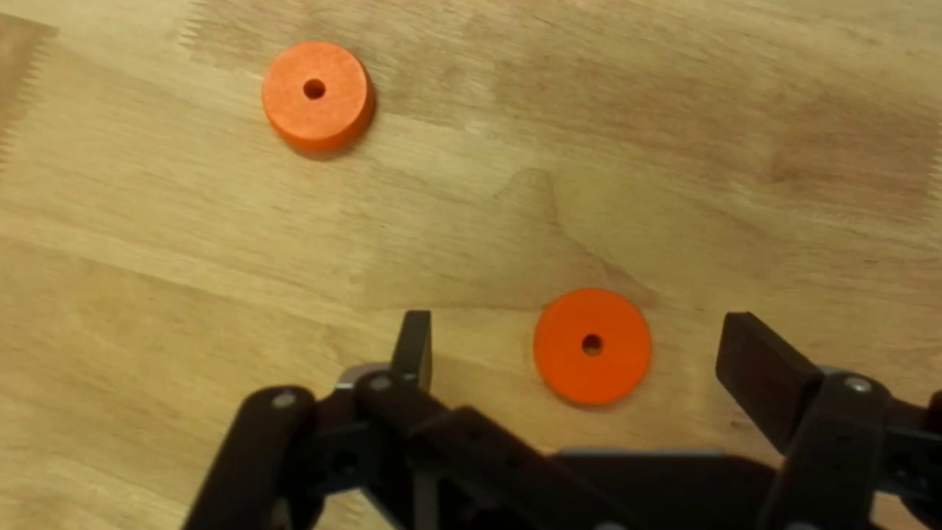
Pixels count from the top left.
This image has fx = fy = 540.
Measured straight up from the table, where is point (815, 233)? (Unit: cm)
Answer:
~0.0 cm
